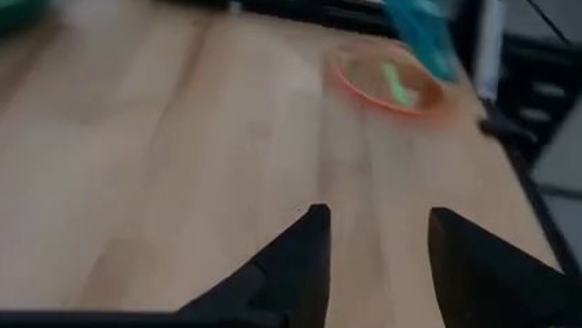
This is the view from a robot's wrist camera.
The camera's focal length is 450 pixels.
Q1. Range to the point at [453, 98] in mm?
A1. From the look of it, the point at [453, 98] is 511 mm from the camera.

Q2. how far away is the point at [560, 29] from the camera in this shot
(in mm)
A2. The estimated depth of the point at [560, 29] from the camera is 2949 mm.

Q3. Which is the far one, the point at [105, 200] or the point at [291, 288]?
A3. For the point at [105, 200] versus the point at [291, 288], the deeper object is the point at [105, 200].

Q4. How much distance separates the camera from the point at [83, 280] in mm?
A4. In camera coordinates, the point at [83, 280] has a depth of 276 mm.

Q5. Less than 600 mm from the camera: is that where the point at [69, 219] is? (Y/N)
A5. Y

